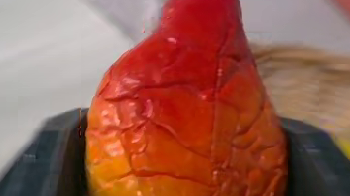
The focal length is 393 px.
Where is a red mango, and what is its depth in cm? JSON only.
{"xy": [183, 140], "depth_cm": 7.1}
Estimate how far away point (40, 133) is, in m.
0.08
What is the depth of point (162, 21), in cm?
8.7
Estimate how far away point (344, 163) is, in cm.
7.1
